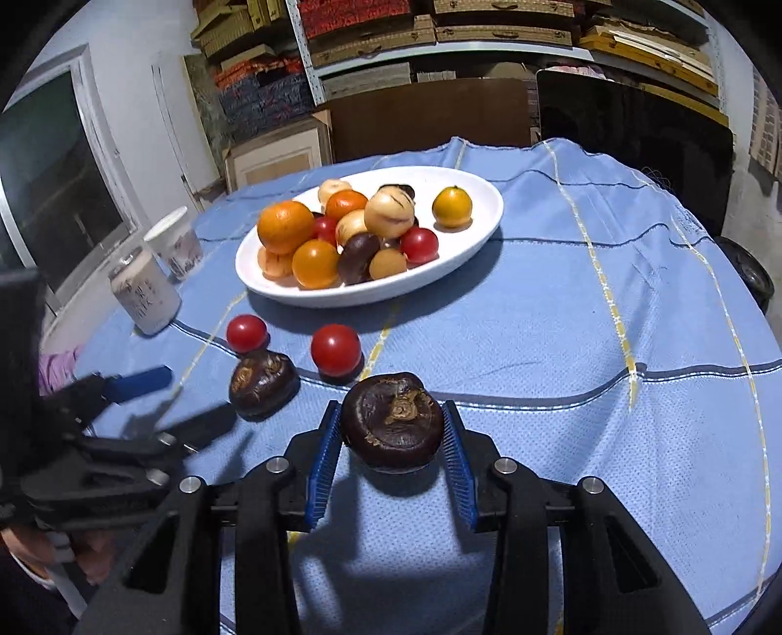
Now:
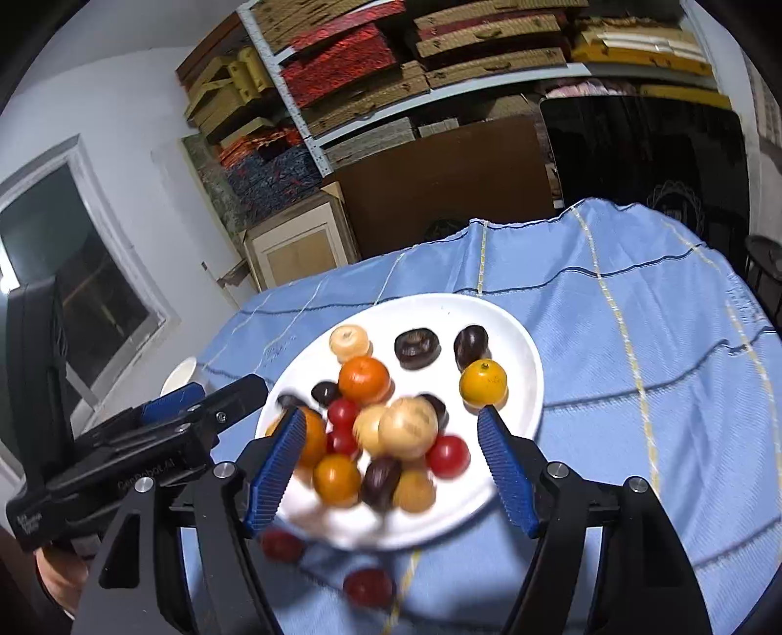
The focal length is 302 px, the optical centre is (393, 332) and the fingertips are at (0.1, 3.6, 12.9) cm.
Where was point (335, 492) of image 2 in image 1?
[313, 267]
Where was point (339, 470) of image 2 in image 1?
[321, 250]
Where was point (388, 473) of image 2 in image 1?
[368, 240]
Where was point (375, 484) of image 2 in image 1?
[355, 246]
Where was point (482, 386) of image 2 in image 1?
[451, 201]
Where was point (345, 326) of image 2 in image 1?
[334, 180]
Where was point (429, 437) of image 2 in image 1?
[407, 216]
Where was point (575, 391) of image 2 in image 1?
[531, 233]
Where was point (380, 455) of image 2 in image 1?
[360, 232]
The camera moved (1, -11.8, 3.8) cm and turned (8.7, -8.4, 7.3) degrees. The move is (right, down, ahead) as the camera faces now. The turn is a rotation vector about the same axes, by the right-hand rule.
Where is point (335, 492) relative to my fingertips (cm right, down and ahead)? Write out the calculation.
In image 1: (313, 267)
Lens distortion: too large to triangulate
Depth by eye ≈ 18.2 cm
Right of the camera ≈ -3.9 cm
Down from the camera ≈ 10.8 cm
Offset = (right, down, depth) − fingertips = (-3.9, 10.8, 18.2) − (0.1, 3.6, 12.9) = (-4.0, 7.2, 5.3) cm
If I closed now, would that point be between the fingertips? no
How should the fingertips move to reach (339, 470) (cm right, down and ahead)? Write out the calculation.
In image 1: (321, 250)
Lens distortion: too large to triangulate
Depth by eye ≈ 18.6 cm
Right of the camera ≈ -3.6 cm
Down from the camera ≈ 9.3 cm
Offset = (right, down, depth) − fingertips = (-3.6, 9.3, 18.6) − (0.1, 3.6, 12.9) = (-3.7, 5.7, 5.7) cm
If I closed now, would that point be between the fingertips? no
